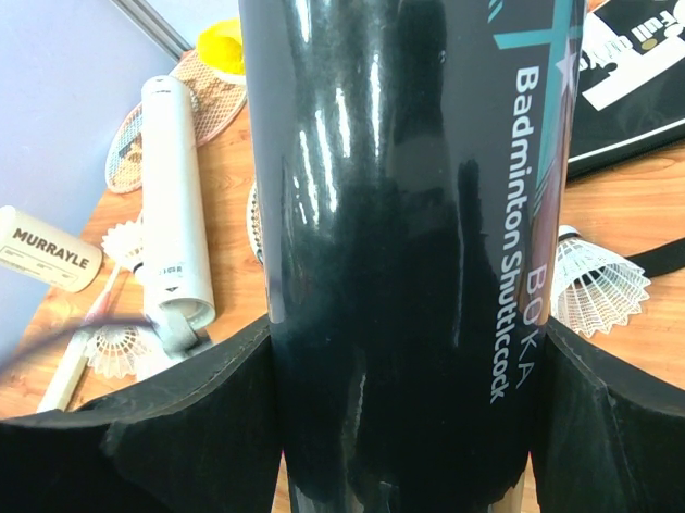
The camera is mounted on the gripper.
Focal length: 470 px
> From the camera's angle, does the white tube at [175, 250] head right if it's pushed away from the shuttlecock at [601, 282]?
No.
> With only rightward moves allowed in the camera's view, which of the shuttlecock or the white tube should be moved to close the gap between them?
The white tube.
